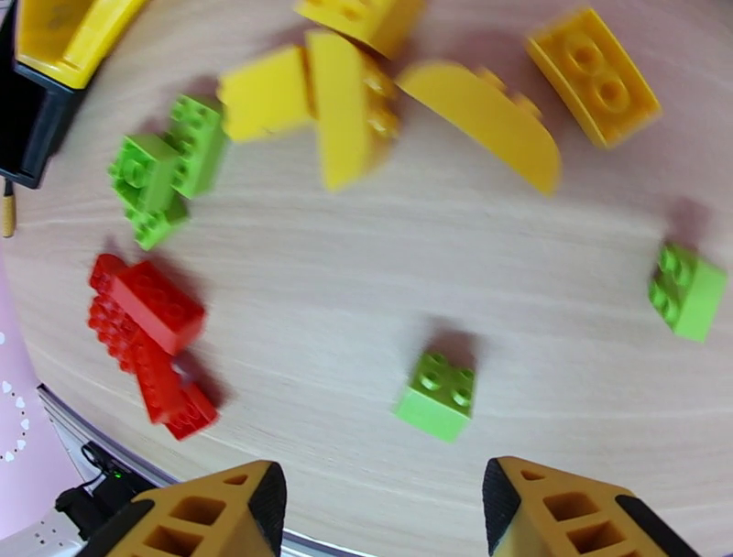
How do the spot at (415,534) and the single green lego at (439,396) compare, which is closer to the camera?
=> The single green lego at (439,396)
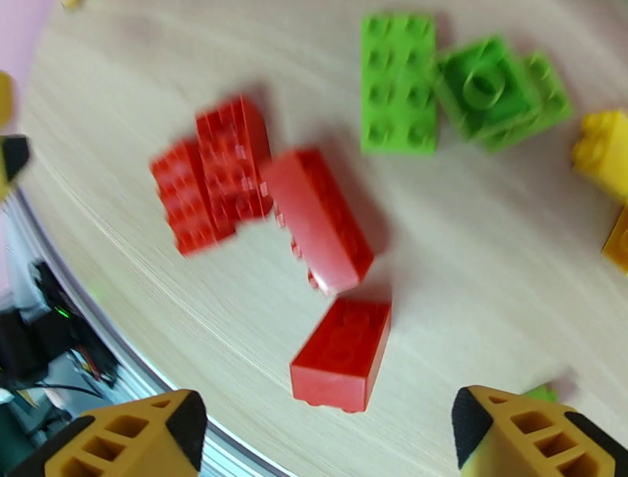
How do the spot at (115,262) and the single red brick at (342,353) compare, which is closer to the camera?
=> The single red brick at (342,353)
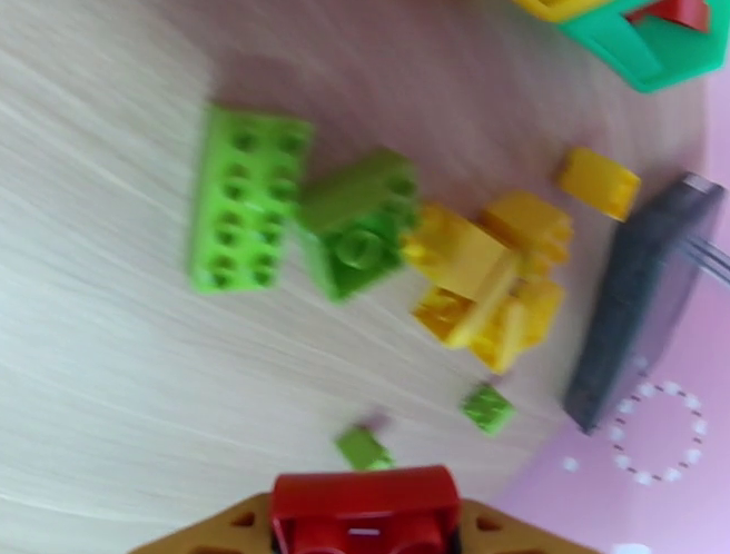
How do the square green brick at (358,226) and the spot at (578,475) compare, which is closer to the camera?
=> The square green brick at (358,226)
